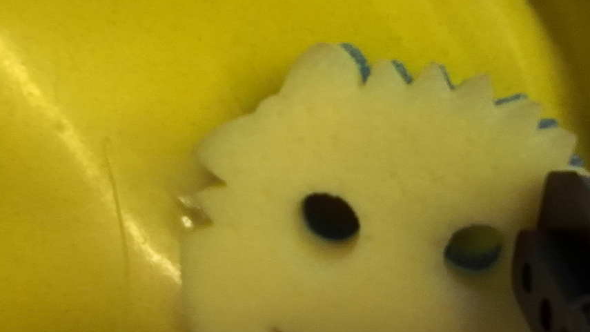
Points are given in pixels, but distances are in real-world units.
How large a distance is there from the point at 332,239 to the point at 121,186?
0.071 meters

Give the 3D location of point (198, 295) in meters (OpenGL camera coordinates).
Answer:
(-0.024, -0.033, -0.182)

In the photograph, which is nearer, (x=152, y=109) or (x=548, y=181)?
(x=548, y=181)

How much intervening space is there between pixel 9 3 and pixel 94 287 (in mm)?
83

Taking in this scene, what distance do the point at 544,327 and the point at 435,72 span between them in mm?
59

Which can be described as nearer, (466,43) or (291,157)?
(291,157)

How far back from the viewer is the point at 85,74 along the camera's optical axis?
0.209 m

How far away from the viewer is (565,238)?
0.140 meters

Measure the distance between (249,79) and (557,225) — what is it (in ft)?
0.318

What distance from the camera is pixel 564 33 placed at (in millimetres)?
201

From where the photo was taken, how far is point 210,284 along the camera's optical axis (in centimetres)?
18.1

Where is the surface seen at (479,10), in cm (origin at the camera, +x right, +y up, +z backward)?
(5.0, 4.2, -20.5)

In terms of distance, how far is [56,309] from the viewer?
0.721 ft

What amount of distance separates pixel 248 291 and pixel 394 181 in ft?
0.148

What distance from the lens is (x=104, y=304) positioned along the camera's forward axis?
0.220m

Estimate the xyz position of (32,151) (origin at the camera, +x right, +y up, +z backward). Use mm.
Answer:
(-75, 4, -212)

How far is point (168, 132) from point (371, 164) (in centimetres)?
7.0

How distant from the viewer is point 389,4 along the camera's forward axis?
0.205 m

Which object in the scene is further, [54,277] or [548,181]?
[54,277]

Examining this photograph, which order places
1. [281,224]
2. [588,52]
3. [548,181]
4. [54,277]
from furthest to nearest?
[54,277]
[588,52]
[281,224]
[548,181]

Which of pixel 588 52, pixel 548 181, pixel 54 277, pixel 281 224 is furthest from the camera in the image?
pixel 54 277

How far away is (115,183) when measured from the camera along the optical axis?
21.4cm

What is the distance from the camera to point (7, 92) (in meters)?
0.209
